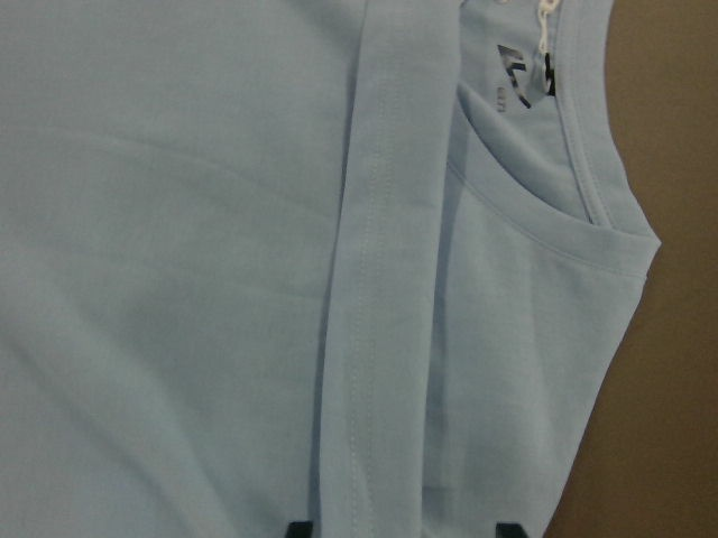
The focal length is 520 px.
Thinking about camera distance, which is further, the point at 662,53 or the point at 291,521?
the point at 662,53

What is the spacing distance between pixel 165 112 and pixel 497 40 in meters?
0.165

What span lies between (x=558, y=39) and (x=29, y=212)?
26.2 centimetres

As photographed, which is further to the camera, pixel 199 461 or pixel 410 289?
pixel 410 289

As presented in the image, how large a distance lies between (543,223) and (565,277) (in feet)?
0.084

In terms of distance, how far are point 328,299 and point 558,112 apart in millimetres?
141

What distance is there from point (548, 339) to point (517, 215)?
0.056 m

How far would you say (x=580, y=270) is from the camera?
22.5 cm

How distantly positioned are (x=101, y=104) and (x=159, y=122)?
29 mm

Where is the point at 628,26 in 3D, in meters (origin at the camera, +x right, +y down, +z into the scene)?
(0.138, -0.124, 0.265)

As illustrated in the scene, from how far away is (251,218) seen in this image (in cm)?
23.0

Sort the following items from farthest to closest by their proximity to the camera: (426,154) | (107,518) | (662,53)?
(662,53) → (426,154) → (107,518)

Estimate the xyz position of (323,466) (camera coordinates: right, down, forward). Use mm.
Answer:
(-14, 77, 200)

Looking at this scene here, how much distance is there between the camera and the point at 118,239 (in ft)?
0.737

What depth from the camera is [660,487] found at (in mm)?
202

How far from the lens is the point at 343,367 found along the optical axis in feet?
0.693

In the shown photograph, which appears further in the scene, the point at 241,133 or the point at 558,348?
the point at 241,133

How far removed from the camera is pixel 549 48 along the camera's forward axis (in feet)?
0.845

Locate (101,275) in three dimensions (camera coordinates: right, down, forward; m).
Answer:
(-0.109, 0.003, 0.219)

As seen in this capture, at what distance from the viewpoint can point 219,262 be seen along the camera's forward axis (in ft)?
0.732

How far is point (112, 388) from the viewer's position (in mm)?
205

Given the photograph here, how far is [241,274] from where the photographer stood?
22.2 cm

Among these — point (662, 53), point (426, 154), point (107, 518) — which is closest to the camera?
point (107, 518)
